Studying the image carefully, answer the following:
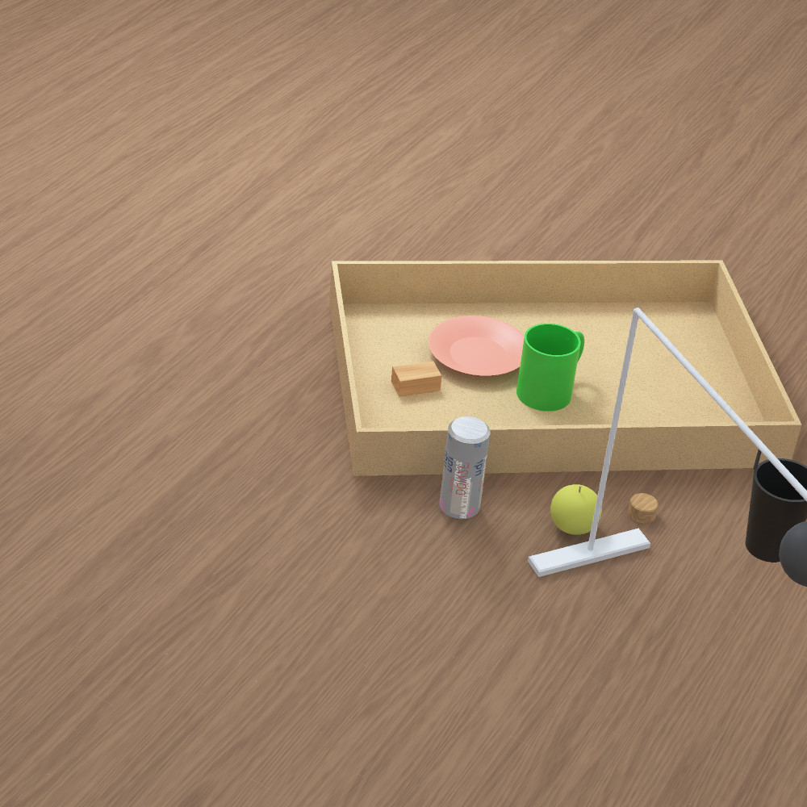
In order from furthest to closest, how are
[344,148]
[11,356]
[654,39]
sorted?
[654,39] → [344,148] → [11,356]

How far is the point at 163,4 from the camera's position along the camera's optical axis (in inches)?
128.04

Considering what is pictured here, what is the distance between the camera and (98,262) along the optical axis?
8.266ft

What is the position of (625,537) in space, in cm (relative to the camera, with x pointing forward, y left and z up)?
(209.4, -28.2, -17.1)

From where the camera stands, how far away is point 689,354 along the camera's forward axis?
7.993ft

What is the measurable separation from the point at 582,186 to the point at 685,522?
0.849 metres

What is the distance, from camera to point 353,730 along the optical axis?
182.7 cm

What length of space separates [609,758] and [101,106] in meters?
1.612

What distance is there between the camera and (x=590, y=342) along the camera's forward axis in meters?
2.442

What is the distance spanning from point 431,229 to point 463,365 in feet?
1.232

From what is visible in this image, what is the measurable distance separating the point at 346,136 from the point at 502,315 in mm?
581

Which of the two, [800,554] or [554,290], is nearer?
[800,554]

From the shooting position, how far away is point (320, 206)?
269.7cm

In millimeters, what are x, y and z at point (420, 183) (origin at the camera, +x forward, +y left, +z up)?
(2777, -29, 372)

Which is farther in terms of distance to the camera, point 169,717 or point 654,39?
point 654,39

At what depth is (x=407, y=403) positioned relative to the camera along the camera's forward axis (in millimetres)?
2294

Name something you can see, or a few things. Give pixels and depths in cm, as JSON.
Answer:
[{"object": "mug", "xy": [549, 366], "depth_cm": 225.6}, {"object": "cylinder", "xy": [642, 508], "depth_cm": 212.5}]

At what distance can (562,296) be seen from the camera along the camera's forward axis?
251.3 centimetres
